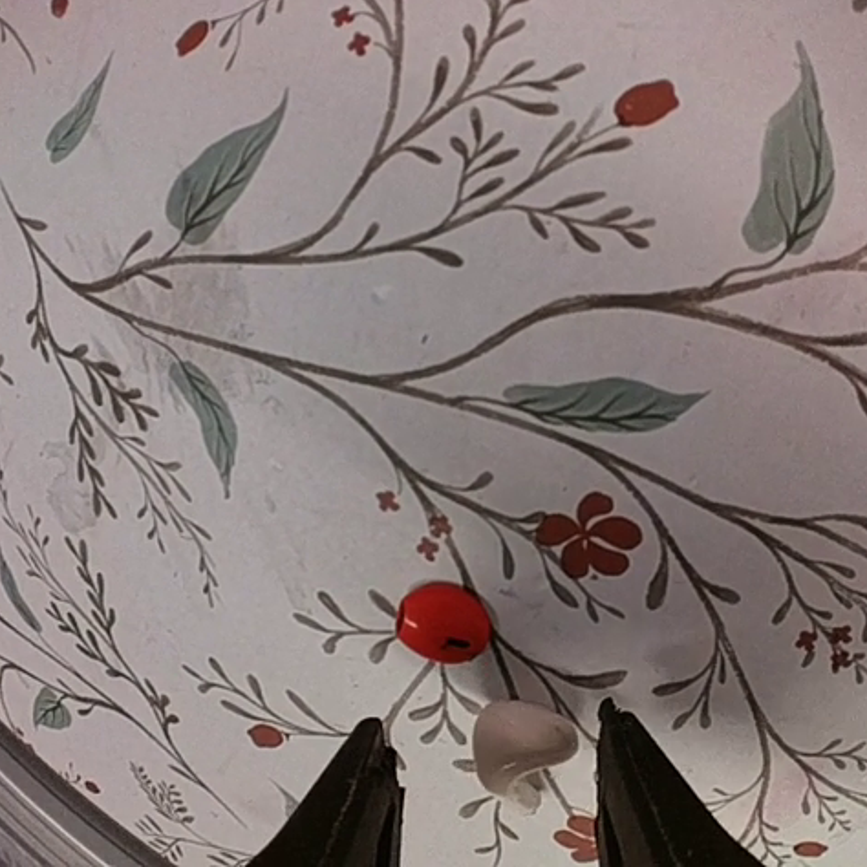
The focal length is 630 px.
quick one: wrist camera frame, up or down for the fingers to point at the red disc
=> Up.
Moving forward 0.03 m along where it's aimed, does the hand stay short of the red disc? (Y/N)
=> N.
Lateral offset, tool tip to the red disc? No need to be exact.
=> Left 0.01 m.
